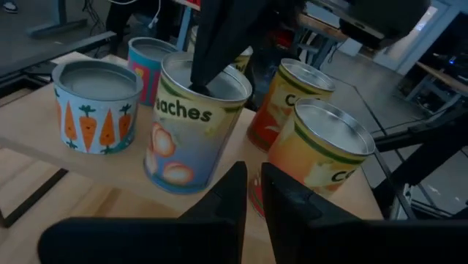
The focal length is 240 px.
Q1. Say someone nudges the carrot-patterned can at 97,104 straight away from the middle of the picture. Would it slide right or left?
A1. Left

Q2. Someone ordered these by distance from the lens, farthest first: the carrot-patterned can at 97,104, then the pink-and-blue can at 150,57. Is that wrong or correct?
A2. Wrong

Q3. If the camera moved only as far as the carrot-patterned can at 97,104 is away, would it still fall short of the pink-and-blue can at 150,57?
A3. Yes

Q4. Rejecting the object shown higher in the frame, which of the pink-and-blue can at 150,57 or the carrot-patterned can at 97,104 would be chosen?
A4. The carrot-patterned can

